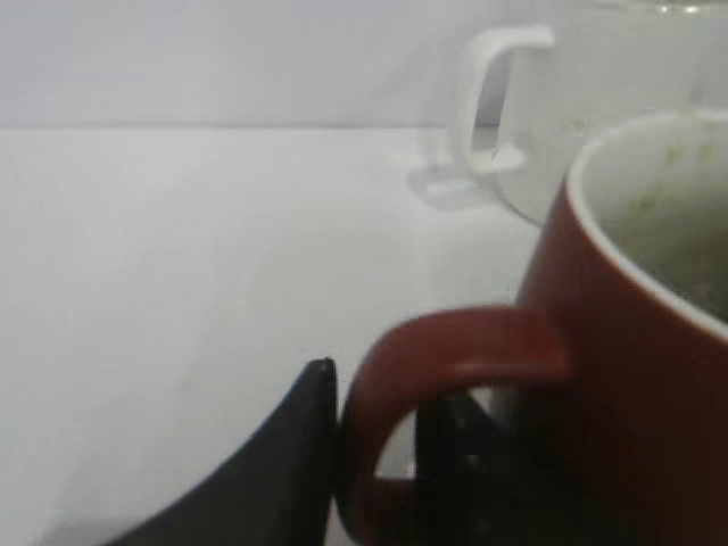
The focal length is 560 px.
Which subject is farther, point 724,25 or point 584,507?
point 724,25

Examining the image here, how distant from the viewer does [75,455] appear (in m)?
0.148

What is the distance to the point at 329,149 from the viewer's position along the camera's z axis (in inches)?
11.68

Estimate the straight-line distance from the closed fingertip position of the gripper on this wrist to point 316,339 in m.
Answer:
0.065

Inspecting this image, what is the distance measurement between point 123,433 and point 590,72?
186 mm

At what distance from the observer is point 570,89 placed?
0.201m

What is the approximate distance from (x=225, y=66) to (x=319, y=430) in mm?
257

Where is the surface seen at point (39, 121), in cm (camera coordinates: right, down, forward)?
(-18.6, -7.6, 32.4)

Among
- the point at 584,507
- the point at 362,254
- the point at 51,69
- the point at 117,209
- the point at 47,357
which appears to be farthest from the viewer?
the point at 51,69

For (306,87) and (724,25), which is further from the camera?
(306,87)

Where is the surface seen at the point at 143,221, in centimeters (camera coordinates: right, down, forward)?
(-9.4, -1.4, 24.1)

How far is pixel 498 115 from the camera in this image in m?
0.306

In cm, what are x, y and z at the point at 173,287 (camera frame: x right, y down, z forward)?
(-6.9, 1.2, 20.4)

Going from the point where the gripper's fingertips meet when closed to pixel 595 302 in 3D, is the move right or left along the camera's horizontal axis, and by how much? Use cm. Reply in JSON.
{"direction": "right", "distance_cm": 2.9}

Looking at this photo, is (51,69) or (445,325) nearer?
(445,325)

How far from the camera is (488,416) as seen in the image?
9.3 centimetres

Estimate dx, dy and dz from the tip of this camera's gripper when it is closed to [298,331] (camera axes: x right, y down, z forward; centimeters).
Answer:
(-2.4, -1.0, 6.5)

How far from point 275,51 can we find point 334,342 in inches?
7.22

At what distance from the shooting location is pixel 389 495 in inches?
4.06

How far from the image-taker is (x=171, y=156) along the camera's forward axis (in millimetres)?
291

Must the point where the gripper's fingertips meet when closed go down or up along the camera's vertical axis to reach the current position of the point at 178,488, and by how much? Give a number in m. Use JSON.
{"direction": "down", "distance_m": 0.023}

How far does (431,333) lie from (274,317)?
0.118 metres

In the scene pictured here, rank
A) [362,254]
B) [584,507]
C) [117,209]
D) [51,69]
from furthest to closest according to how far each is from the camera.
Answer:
[51,69] → [117,209] → [362,254] → [584,507]

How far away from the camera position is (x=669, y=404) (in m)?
0.070

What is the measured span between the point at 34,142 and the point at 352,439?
0.292m

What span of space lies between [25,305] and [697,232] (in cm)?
20.6

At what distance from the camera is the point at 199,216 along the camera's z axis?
0.244m
